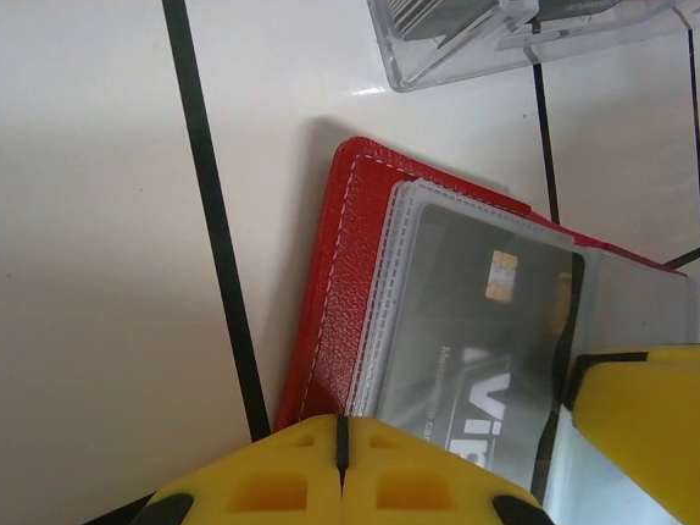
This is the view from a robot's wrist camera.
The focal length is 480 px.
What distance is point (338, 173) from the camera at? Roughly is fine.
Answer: The distance from the camera to point (338, 173) is 9 centimeters.
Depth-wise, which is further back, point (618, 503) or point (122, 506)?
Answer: In this photo, of point (618, 503) and point (122, 506), the more distant one is point (618, 503).
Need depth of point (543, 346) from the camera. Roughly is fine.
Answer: Point (543, 346) appears at a camera distance of 12 centimeters.
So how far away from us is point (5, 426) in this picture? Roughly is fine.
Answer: Measured from the camera, point (5, 426) is 7 centimeters away.
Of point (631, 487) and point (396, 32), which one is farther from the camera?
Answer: As for point (396, 32) and point (631, 487), the farther away is point (631, 487).
